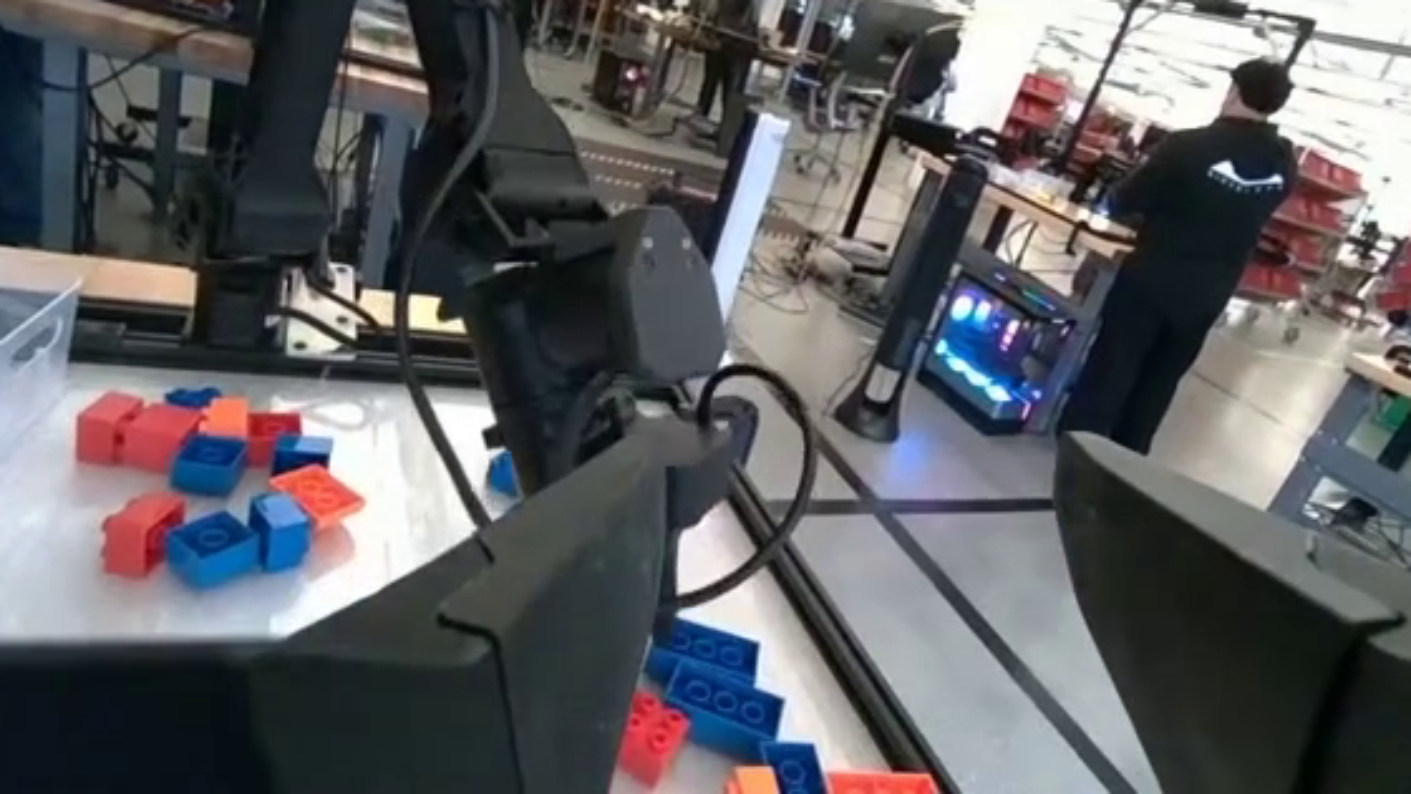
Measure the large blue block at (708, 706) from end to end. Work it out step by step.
Real span ≈ 6.5 cm
Endpoints: (666, 688), (775, 736)
Span in pixels = √((775 - 666)² + (736 - 688)²) = 119 px
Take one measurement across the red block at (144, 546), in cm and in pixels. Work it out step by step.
Real span ≈ 4.2 cm
Endpoints: (144, 495), (144, 575)
Span in pixels = 575 - 495 = 80 px
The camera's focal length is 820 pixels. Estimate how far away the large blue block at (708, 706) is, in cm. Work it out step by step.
Depth = focal length × real span / span in pixels = 820 × 6.5 / 119 = 44.8 cm
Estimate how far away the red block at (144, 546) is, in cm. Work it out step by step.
Depth = focal length × real span / span in pixels = 820 × 4.2 / 80 = 43.0 cm
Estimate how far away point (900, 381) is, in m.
2.99
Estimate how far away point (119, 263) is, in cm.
69.3
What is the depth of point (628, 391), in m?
0.42
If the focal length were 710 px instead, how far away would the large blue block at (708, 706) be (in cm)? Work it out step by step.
Depth = focal length × real span / span in pixels = 710 × 6.5 / 119 = 38.8 cm
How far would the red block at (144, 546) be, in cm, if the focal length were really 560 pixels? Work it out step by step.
Depth = focal length × real span / span in pixels = 560 × 4.2 / 80 = 29.4 cm
